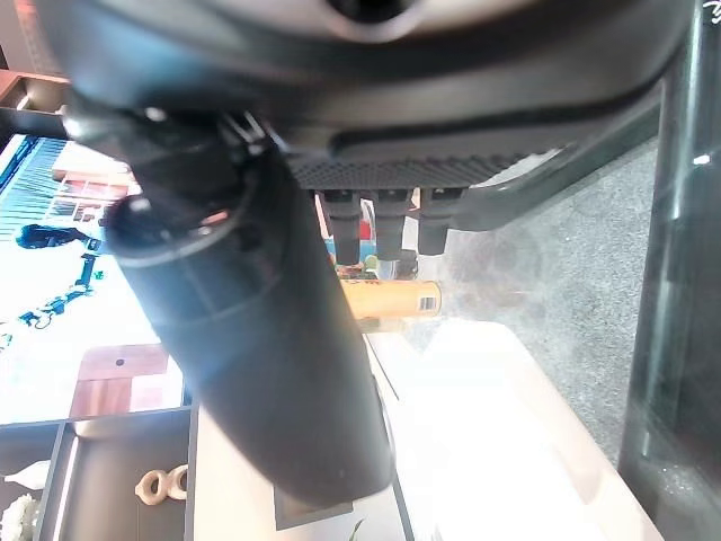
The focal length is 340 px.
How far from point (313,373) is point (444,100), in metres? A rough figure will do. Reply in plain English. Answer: The distance separating point (444,100) and point (313,373) is roughly 0.06 m.
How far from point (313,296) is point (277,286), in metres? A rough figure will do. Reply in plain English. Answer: The distance separating point (277,286) and point (313,296) is roughly 0.01 m.
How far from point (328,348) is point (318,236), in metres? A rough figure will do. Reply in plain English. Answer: The distance separating point (318,236) and point (328,348) is roughly 0.03 m.
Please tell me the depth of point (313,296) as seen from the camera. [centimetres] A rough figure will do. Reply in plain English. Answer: From the viewpoint of this photo, point (313,296) is 7 cm away.
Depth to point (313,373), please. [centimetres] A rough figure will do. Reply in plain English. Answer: Point (313,373) appears at a camera distance of 8 cm.
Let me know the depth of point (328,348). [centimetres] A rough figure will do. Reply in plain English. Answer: Along the camera's viewing axis, point (328,348) is 8 cm out.
